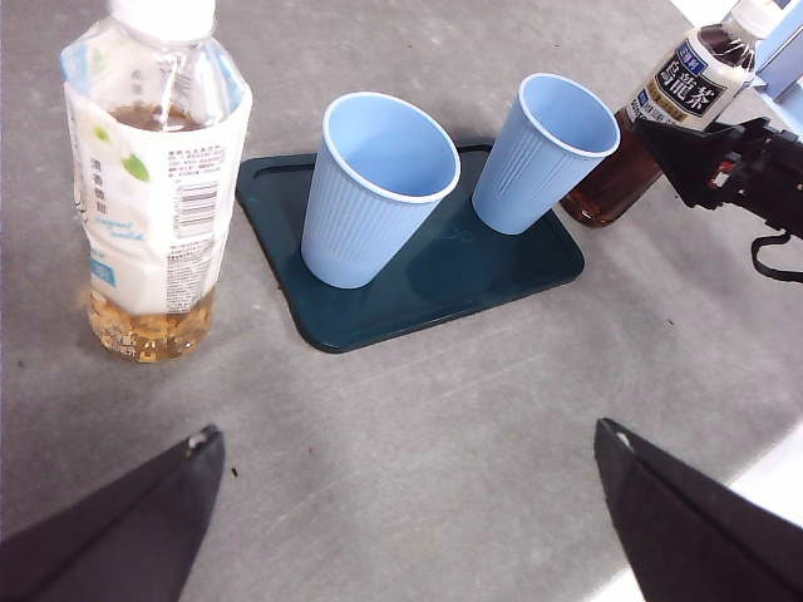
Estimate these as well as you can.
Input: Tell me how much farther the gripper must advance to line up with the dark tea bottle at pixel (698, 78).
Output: 34.0 cm ahead.
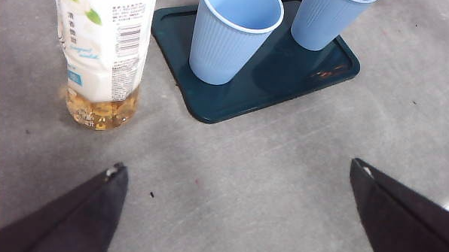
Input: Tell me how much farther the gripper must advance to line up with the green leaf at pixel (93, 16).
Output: 10.1 cm ahead.
